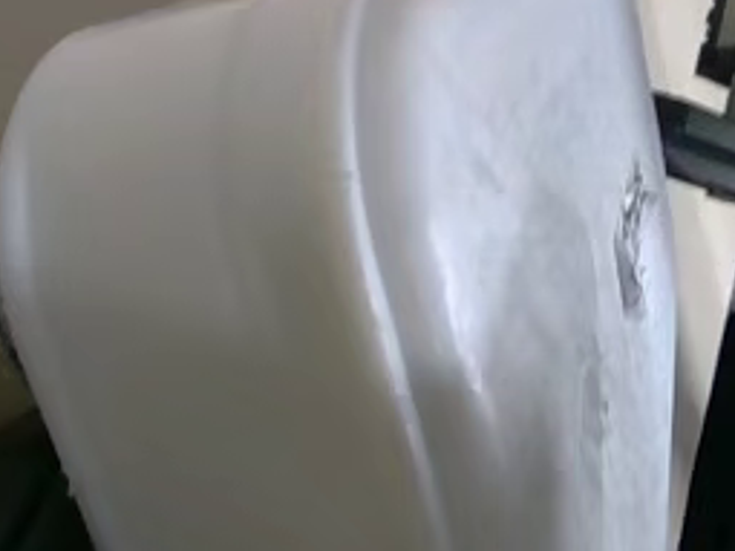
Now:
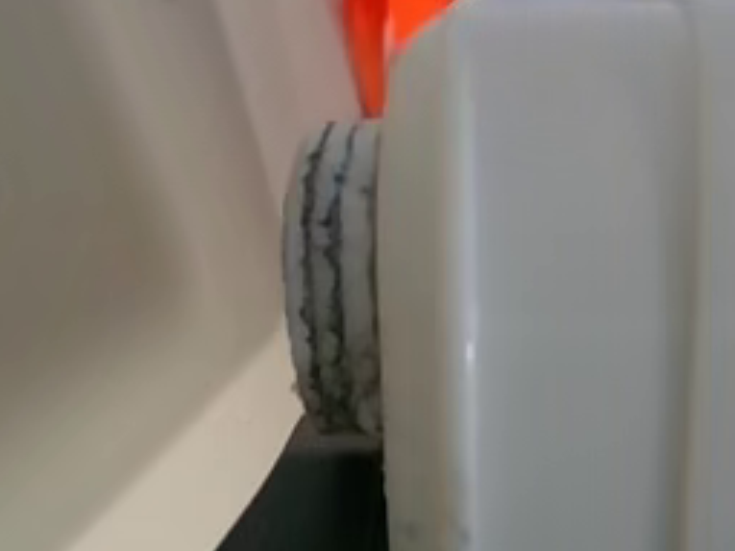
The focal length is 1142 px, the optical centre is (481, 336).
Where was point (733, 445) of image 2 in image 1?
moved
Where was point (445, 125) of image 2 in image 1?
moved
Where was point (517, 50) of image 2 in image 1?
moved
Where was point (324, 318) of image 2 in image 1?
on the gripper
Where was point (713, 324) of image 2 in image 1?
moved
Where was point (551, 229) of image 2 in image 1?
moved
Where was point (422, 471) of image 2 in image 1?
moved
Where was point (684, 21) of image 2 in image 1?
moved
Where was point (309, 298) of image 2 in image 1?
on the gripper
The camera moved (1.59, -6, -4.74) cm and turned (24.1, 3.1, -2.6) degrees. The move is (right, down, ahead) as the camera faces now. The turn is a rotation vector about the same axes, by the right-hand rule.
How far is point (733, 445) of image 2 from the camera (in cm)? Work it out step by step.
Same point in image 1: it moved, so can't triangulate
Estimated depth ≈ 6.2 cm
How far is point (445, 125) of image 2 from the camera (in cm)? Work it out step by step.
Same point in image 1: it moved, so can't triangulate
Estimated depth ≈ 6.5 cm
